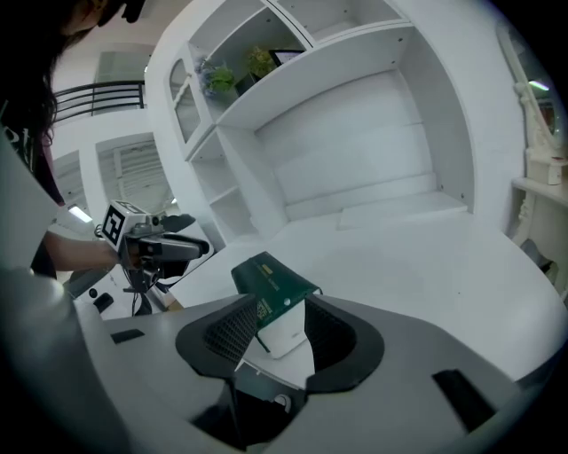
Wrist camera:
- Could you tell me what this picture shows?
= A wide-angle view past a gripper's black-padded jaws shows a dark green and white item near a white desk with shelves, with a person holding another gripper on the left.
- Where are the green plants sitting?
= On the upper shelf
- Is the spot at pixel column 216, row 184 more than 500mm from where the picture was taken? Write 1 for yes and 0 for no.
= 1
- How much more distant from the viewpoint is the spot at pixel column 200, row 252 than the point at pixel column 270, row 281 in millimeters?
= 25
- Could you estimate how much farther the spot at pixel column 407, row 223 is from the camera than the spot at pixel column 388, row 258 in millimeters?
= 52
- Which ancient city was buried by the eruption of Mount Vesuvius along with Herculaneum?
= Pompeii was buried along with Herculaneum in 79 AD.
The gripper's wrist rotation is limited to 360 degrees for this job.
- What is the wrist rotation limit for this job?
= The wrist rotation limit is 360 degrees.
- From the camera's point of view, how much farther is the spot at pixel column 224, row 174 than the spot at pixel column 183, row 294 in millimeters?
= 356
